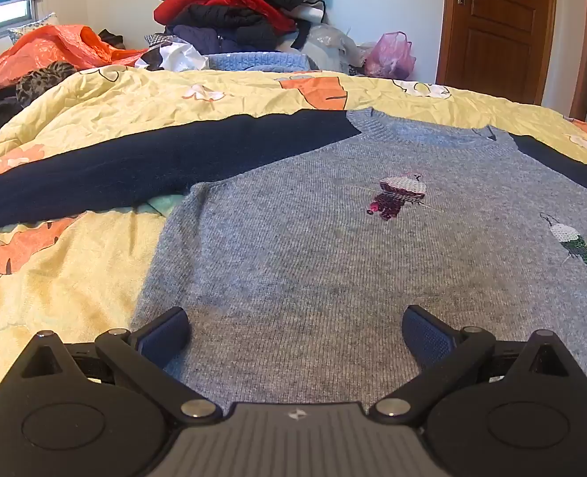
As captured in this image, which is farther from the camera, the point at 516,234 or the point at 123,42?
the point at 123,42

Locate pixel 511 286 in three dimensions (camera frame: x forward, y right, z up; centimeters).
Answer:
(15.4, 12.1, -2.8)

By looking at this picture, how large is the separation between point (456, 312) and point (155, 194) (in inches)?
8.09

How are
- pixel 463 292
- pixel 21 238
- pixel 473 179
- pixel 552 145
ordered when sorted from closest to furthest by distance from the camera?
pixel 463 292 < pixel 21 238 < pixel 473 179 < pixel 552 145

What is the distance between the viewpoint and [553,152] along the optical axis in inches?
12.17

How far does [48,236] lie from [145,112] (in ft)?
0.747

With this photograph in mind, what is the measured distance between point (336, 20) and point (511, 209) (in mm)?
2137

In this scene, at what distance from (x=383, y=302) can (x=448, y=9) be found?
2347mm

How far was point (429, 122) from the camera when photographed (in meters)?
0.368

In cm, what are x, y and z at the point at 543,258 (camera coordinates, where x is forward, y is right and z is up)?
(17.1, 16.3, -1.4)

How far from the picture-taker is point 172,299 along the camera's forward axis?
0.491 ft

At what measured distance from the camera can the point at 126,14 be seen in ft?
6.050

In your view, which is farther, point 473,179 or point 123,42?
point 123,42

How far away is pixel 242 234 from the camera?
0.189 m

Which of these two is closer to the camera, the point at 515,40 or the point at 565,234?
the point at 565,234

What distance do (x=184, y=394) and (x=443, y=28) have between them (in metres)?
2.436

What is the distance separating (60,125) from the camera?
35.5 centimetres

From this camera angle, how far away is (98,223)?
0.651 feet

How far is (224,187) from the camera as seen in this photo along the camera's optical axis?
8.90 inches

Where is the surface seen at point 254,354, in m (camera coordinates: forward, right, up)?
(0.129, -0.016, -0.047)

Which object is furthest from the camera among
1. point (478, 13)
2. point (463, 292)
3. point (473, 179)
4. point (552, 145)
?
point (478, 13)

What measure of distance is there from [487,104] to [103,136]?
555mm

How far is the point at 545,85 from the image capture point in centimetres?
178.8
